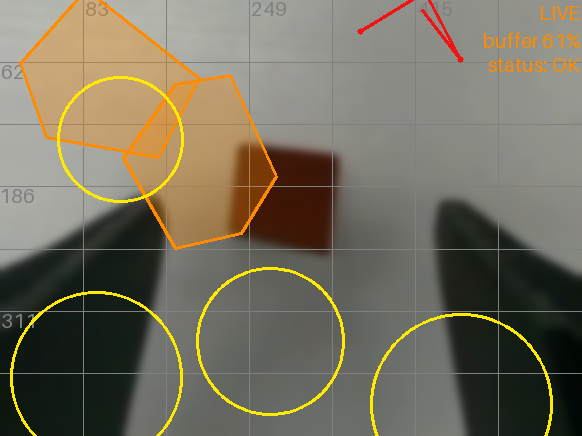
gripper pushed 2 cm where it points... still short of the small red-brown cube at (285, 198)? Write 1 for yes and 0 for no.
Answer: 1
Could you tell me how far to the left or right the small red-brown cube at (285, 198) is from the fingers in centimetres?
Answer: left by 0.7
